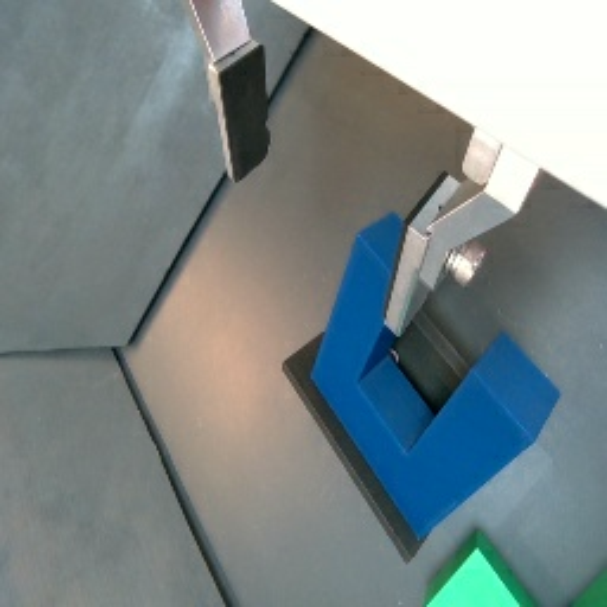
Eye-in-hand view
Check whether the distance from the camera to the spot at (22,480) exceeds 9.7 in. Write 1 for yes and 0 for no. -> 1
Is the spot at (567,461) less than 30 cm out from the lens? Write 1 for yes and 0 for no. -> 1
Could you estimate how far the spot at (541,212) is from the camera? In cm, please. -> 22.9 cm
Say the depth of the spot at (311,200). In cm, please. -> 30.2 cm
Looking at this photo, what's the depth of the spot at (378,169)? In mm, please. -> 279 mm
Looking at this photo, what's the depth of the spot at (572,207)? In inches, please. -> 8.8 in
